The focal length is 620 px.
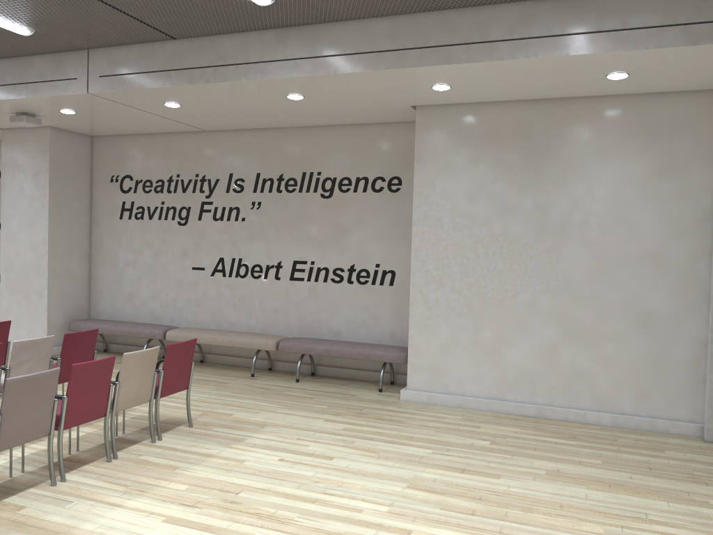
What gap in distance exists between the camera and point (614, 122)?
257 inches

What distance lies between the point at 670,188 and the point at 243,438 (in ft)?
16.3

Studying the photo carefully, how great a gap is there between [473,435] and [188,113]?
5.34m

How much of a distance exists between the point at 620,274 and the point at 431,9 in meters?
3.34

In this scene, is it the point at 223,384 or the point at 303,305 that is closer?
the point at 223,384

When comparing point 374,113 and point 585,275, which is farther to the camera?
point 374,113

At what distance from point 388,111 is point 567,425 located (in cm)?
417

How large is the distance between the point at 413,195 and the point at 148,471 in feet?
13.7

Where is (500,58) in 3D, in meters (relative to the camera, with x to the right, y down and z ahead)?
(1.27, -1.84, 5.44)

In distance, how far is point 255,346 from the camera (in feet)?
27.8

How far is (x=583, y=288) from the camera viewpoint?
668 centimetres

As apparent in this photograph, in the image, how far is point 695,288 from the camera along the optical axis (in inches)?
248

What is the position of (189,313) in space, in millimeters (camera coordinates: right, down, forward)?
(-2586, 706, 9536)

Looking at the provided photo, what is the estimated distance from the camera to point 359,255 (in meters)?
8.51

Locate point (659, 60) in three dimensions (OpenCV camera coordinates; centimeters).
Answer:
(260, -178, 531)

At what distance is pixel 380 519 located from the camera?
4.16 m

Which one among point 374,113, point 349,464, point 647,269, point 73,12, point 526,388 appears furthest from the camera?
point 374,113

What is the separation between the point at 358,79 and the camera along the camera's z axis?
6.19m

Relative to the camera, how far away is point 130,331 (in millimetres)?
9223

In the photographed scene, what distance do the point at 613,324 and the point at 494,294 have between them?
1286 millimetres

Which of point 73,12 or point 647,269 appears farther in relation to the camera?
point 647,269

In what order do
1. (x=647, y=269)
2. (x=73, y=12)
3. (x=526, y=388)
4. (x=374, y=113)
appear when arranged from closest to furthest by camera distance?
(x=73, y=12) → (x=647, y=269) → (x=526, y=388) → (x=374, y=113)

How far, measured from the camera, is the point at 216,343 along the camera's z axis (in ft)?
28.5
